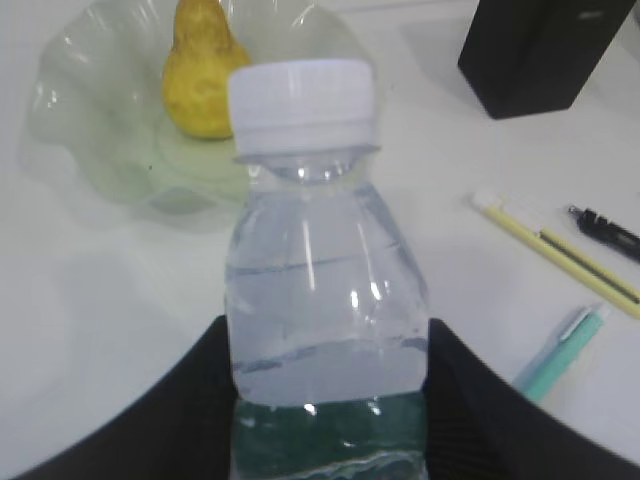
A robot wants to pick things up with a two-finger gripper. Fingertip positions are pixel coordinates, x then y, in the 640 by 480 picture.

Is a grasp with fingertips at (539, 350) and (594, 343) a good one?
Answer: No

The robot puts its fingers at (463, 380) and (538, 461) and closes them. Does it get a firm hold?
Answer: No

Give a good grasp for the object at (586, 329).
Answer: [[541, 325], [593, 369]]

